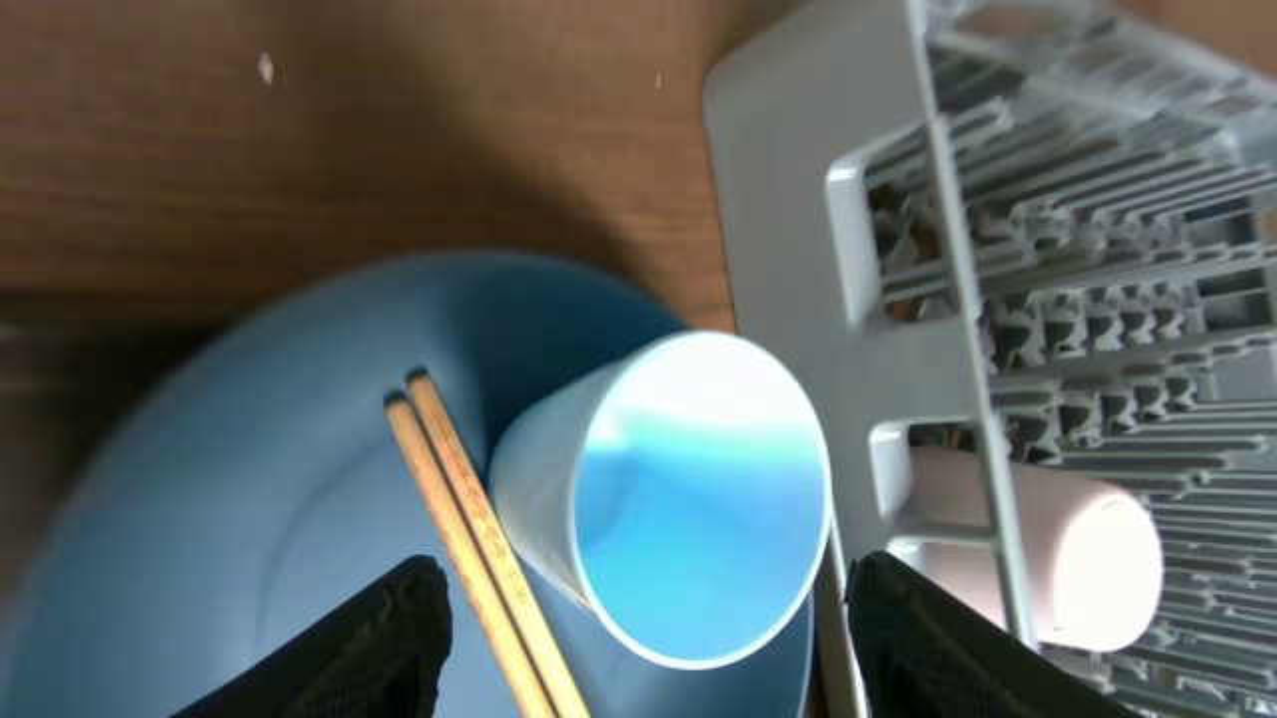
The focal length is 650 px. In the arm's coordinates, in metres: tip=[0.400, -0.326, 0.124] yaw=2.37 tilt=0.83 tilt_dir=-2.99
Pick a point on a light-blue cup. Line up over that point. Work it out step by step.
Light-blue cup: at (659, 475)
Where the gripper would land: (413, 527)
Gap right in the picture ≈ 0.074 m
Gap up in the picture ≈ 0.016 m
Picture right, in the arm's axes = (cos(yaw), sin(yaw)) = (cos(2.37), sin(2.37)) = (-0.717, 0.697)
Picture up, in the arm's axes = (-sin(yaw), cos(yaw)) = (-0.697, -0.717)
Move = gap right × picture right + gap up × picture up = 0.074 × (-0.717, 0.697) + 0.016 × (-0.697, -0.717) = (-0.064, 0.040) m
Target = tip + move = (0.400, -0.326) + (-0.064, 0.040) = (0.336, -0.286) m
Distance to move = √((-0.064)² + 0.040²) = 0.075 m
Lined up already (within 0.02 m)? 0.075 ≥ 0.02, so no
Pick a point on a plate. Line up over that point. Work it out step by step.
Plate: at (246, 509)
Where the gripper would land: (413, 527)
Gap right in the picture ≈ -0.044 m
Gap up in the picture ≈ 0.006 m
Picture right, in the arm's axes = (cos(yaw), sin(yaw)) = (cos(2.37), sin(2.37)) = (-0.717, 0.697)
Picture up, in the arm's axes = (-sin(yaw), cos(yaw)) = (-0.697, -0.717)
Move = gap right × picture right + gap up × picture up = -0.044 × (-0.717, 0.697) + 0.006 × (-0.697, -0.717) = (0.027, -0.035) m
Target = tip + move = (0.400, -0.326) + (0.027, -0.035) = (0.427, -0.361) m
Distance to move = √(0.027² + (-0.035)²) = 0.044 m
Lined up already (within 0.02 m)? 0.044 ≥ 0.02, so no
